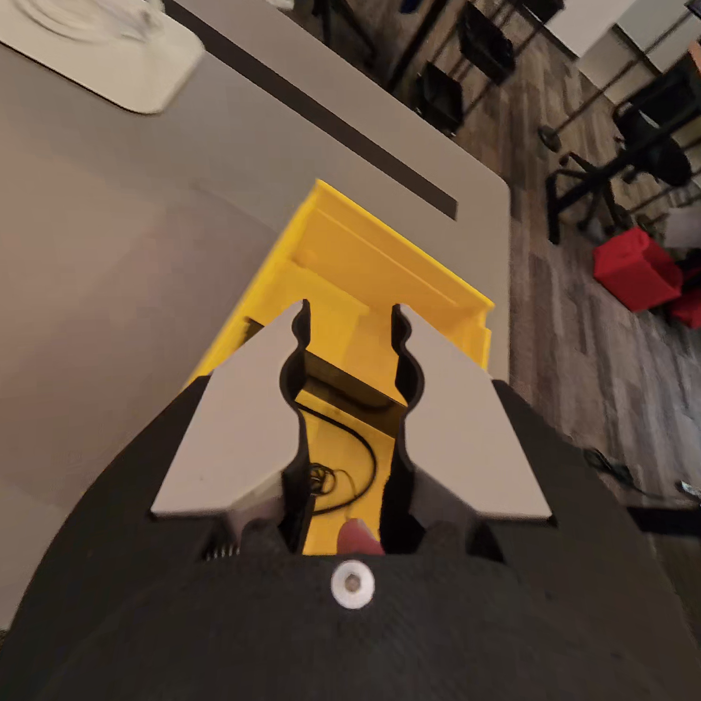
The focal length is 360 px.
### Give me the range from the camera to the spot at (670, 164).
Around 204.8 centimeters.

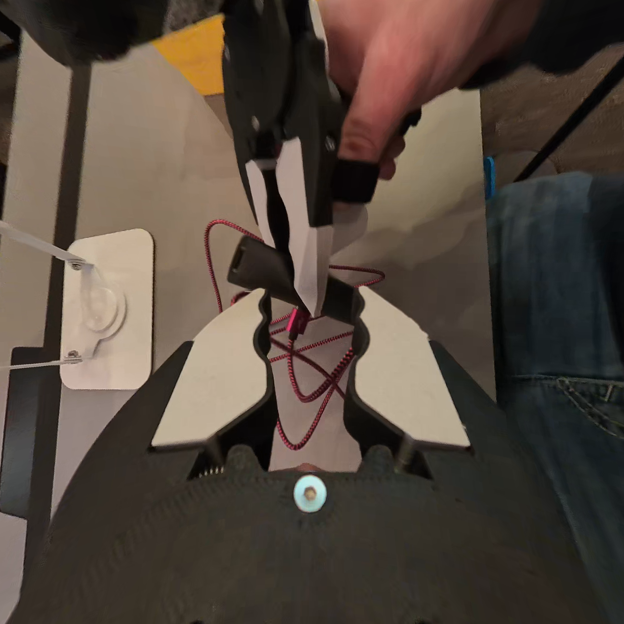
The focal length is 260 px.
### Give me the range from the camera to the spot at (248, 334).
Around 9.4 centimeters.

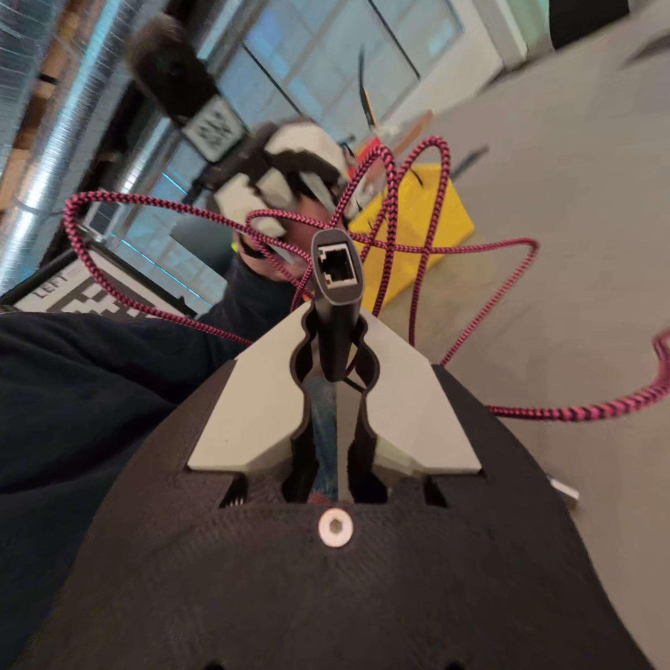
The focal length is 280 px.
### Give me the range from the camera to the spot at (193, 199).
Around 350.3 centimeters.

